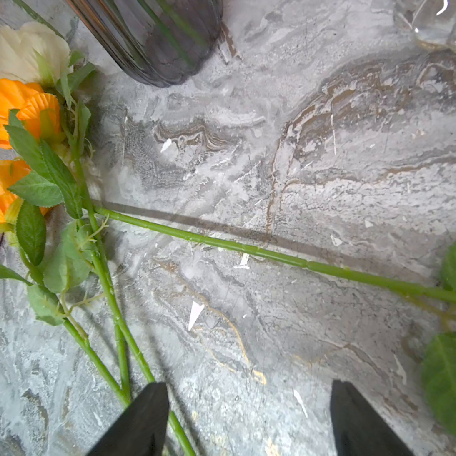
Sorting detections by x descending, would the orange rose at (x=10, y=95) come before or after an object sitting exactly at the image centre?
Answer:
after
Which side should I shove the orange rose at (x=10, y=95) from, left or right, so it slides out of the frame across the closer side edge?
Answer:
right
